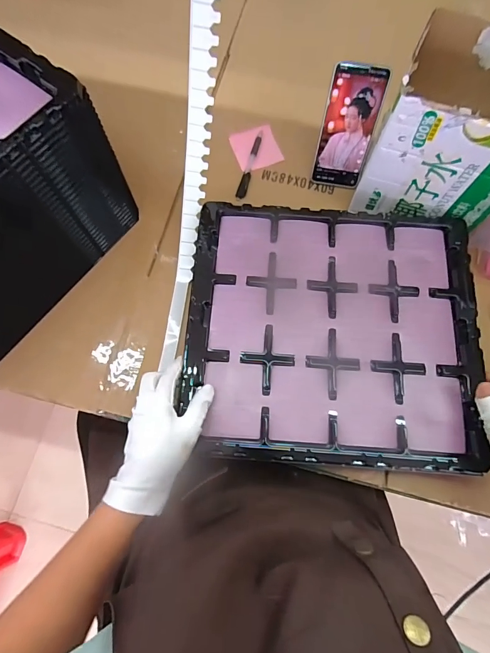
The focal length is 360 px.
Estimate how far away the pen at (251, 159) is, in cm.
61.3
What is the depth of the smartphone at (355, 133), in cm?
54.7
